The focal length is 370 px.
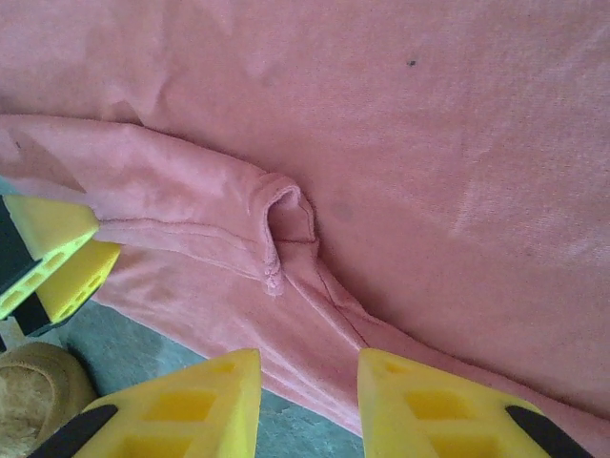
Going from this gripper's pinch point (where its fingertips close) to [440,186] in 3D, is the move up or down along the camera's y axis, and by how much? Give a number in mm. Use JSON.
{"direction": "up", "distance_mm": 49}

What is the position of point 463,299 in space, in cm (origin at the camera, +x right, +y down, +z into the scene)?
(6.1, 2.9, 14.6)

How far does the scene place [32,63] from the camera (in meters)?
0.245

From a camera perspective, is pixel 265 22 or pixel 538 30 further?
pixel 265 22

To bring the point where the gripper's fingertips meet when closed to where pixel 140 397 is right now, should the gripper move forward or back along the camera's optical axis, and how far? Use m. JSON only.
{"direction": "back", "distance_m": 0.027}

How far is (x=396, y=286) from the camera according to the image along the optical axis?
0.528 ft

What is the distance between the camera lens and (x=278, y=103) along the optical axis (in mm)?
159

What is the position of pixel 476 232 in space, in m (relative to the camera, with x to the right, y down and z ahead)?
(0.060, 0.002, 0.134)

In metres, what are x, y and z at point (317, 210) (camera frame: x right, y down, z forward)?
(0.004, -0.007, 0.169)

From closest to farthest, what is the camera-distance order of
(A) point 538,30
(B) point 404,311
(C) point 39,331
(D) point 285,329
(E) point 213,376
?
(E) point 213,376 < (A) point 538,30 < (B) point 404,311 < (D) point 285,329 < (C) point 39,331

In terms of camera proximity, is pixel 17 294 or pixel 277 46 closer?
pixel 277 46

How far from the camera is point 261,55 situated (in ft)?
0.508

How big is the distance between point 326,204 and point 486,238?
0.066 metres

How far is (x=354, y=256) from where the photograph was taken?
0.167m

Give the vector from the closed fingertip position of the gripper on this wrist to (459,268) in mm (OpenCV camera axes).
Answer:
(57, -19, 49)

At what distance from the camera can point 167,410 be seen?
7.0 centimetres

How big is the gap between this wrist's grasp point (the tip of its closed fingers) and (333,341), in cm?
9.0

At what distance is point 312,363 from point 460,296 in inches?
3.34

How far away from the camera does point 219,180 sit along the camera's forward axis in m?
0.176

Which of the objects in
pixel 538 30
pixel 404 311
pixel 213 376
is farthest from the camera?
pixel 404 311

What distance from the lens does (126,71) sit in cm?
20.6

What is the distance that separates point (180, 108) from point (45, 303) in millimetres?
153

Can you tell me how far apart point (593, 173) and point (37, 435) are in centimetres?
53.2

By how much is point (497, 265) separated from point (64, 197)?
25.3cm

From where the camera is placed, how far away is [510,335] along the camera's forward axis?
0.141 metres

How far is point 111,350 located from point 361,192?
35.5 centimetres

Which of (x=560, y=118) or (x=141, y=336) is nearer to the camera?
(x=560, y=118)
